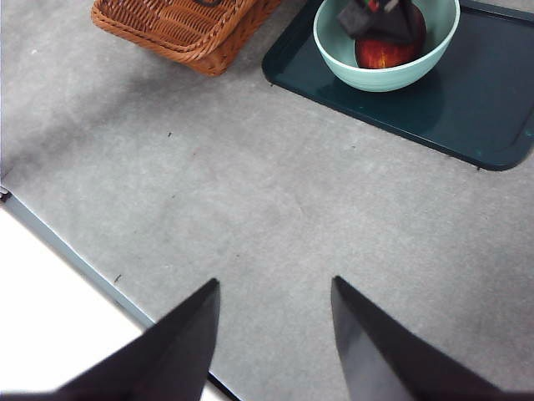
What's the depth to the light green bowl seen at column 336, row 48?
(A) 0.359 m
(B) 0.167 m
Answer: (A) 0.359 m
